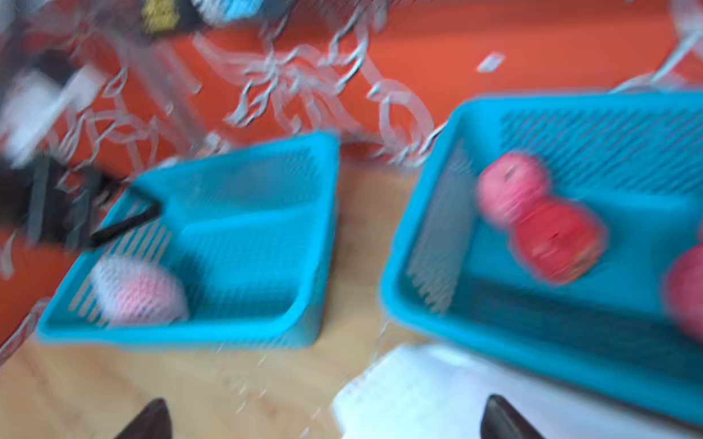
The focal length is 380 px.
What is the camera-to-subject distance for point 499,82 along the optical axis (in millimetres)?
434

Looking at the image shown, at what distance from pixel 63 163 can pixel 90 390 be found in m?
0.324

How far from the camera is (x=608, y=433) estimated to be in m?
0.260

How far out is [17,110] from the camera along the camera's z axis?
0.289 meters

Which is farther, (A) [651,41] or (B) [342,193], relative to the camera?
(B) [342,193]

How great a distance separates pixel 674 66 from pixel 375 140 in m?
0.350

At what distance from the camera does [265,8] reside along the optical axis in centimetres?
31.3

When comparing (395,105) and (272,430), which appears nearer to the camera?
(272,430)

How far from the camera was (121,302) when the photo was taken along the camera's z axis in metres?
0.452

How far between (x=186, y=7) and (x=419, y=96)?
0.290m

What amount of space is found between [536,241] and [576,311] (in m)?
0.068

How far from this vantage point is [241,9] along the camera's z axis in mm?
322

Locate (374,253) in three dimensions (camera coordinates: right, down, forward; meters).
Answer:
(0.027, 0.038, 0.480)

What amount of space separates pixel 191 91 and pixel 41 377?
0.511 metres

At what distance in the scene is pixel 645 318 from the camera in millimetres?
340

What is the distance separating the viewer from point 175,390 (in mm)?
445

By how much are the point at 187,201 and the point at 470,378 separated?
1.612 feet

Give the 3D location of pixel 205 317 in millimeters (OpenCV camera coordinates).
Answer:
(-194, 119, 500)

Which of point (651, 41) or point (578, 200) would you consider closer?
point (651, 41)

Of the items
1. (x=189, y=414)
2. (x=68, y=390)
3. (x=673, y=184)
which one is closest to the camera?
(x=673, y=184)

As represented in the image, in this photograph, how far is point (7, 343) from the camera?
0.613 m

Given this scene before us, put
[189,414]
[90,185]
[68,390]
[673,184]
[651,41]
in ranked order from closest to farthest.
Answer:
1. [90,185]
2. [651,41]
3. [673,184]
4. [189,414]
5. [68,390]

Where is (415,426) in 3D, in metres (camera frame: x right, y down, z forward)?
(0.040, 0.122, 0.253)
